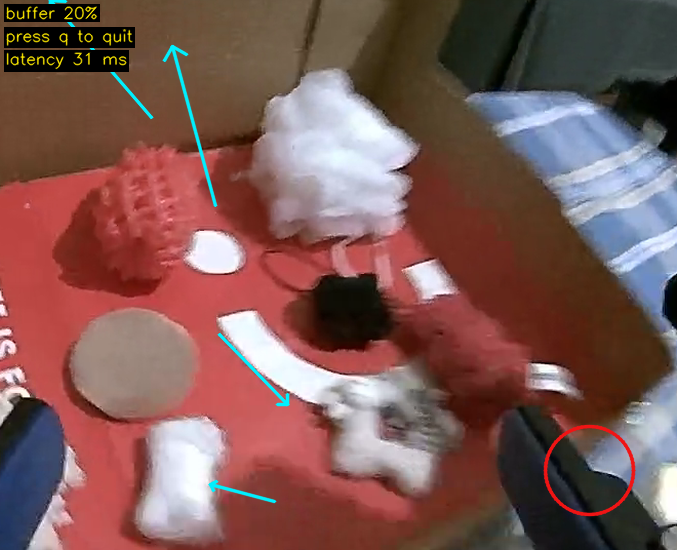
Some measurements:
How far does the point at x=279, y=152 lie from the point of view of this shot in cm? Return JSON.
{"value_cm": 32.3}
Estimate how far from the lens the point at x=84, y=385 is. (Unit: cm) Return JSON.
{"value_cm": 25.0}
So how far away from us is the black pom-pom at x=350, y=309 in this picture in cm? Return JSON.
{"value_cm": 30.1}
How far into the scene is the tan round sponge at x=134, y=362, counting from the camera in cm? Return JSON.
{"value_cm": 26.3}
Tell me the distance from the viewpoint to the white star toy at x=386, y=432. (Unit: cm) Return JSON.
{"value_cm": 27.7}
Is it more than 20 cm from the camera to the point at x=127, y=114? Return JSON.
{"value": true}
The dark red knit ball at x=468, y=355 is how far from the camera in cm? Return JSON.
{"value_cm": 29.7}
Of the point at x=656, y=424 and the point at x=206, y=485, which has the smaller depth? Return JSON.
{"value": "point at x=206, y=485"}
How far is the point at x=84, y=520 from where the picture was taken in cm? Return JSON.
{"value_cm": 22.1}
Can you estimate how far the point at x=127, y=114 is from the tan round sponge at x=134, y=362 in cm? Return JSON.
{"value_cm": 14.7}
